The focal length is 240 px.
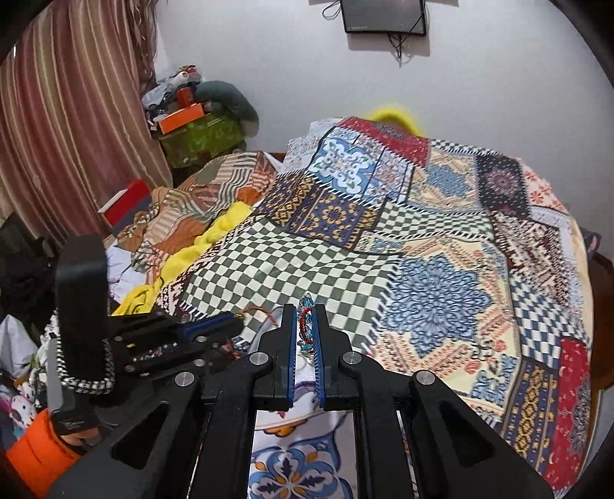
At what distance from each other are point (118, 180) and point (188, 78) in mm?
857

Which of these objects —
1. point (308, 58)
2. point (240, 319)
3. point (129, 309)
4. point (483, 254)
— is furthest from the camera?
point (308, 58)

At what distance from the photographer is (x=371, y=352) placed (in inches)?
8.64

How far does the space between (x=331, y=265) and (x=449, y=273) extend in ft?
0.515

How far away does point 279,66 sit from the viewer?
108.6 centimetres

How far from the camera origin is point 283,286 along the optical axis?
0.969 feet

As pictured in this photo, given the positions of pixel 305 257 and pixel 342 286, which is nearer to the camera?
pixel 342 286

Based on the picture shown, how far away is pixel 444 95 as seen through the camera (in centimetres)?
81.2

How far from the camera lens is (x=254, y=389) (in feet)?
0.220

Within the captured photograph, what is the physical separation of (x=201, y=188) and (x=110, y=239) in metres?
0.604

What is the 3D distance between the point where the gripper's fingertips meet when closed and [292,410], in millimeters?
134

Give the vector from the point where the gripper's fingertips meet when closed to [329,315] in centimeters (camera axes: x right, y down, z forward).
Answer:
(3.3, 3.4, 13.3)

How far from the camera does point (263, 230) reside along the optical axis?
390mm

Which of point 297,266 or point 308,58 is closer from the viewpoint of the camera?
point 297,266

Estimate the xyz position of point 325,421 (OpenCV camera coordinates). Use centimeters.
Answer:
(2.3, 14.7, 16.9)

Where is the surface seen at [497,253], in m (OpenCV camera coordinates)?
(0.289, -0.001, 0.256)

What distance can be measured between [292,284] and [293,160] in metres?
0.344

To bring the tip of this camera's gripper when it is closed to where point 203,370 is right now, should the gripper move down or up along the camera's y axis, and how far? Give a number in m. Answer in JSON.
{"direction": "down", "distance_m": 0.039}

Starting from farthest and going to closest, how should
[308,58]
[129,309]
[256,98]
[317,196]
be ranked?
[256,98] → [308,58] → [129,309] → [317,196]

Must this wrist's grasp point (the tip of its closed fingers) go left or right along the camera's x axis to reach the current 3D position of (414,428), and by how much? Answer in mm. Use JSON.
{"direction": "right", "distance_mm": 35}

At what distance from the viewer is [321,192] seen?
17.20 inches

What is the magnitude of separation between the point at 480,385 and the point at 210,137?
1.624m

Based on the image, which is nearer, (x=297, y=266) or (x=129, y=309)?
(x=297, y=266)

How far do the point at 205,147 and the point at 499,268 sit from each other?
153.9 centimetres

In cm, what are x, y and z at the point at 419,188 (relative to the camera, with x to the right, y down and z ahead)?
(26.2, -14.2, 45.5)

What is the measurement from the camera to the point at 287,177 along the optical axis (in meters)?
0.502

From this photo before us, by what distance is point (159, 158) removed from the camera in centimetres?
141.7
